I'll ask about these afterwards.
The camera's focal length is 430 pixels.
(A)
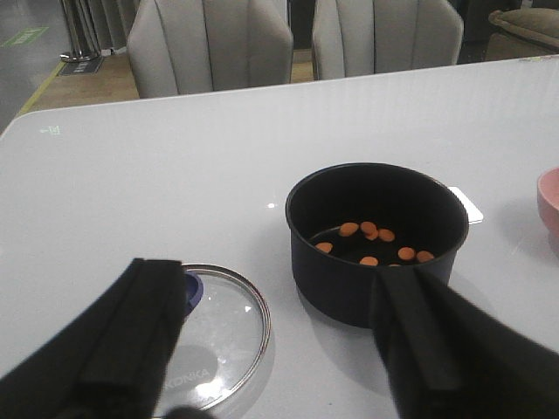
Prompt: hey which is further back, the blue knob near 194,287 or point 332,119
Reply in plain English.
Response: Of the blue knob near 194,287 and point 332,119, the more distant from the viewpoint is point 332,119.

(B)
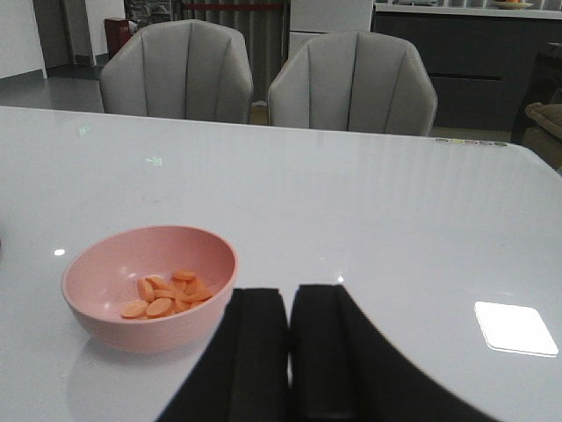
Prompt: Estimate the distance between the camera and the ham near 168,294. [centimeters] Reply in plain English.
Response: The ham near 168,294 sits 38.0 cm from the camera.

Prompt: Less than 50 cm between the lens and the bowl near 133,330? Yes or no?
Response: Yes

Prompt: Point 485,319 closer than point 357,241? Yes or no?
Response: Yes

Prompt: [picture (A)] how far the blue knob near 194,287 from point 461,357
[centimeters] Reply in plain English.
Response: In the real scene, the blue knob near 194,287 and point 461,357 are separated by 32.7 cm, point to point.

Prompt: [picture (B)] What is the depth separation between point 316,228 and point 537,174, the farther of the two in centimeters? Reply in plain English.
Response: The depth gap between point 316,228 and the farther point 537,174 is 18.1 cm.

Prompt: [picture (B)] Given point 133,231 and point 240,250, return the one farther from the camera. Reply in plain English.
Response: Comparing point 133,231 with point 240,250, the object at greater depth is point 240,250.

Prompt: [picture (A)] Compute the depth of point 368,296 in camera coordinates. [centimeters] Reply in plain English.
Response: Point 368,296 appears at a camera distance of 36.6 cm.

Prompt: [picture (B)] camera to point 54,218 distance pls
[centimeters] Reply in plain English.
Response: In camera coordinates, point 54,218 has a depth of 53.2 cm.

